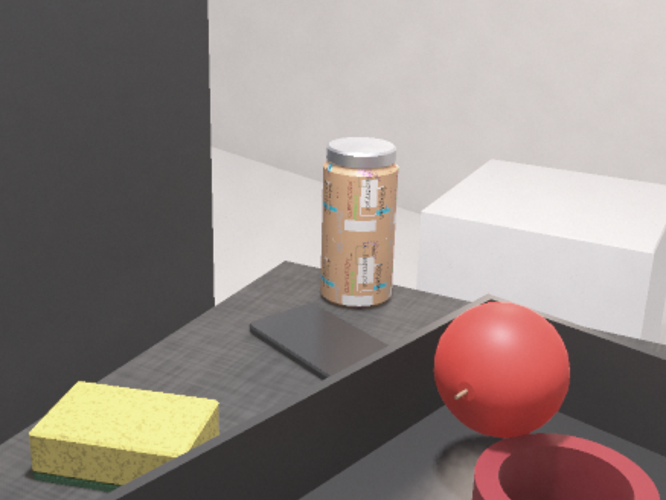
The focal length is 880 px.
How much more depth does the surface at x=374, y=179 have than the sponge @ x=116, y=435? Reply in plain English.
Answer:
In this image, the surface at x=374, y=179 is behind the sponge @ x=116, y=435 by roughly 22.1 cm.
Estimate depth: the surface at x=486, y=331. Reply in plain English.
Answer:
The camera sees the surface at x=486, y=331 at a depth of 52.7 cm.
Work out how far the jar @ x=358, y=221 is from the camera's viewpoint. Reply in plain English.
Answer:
The camera sees the jar @ x=358, y=221 at a depth of 79.9 cm.
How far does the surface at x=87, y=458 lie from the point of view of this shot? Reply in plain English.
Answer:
Relative to the camera, the surface at x=87, y=458 sits at a depth of 56.3 cm.
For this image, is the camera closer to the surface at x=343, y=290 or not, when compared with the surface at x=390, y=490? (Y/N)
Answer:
N.
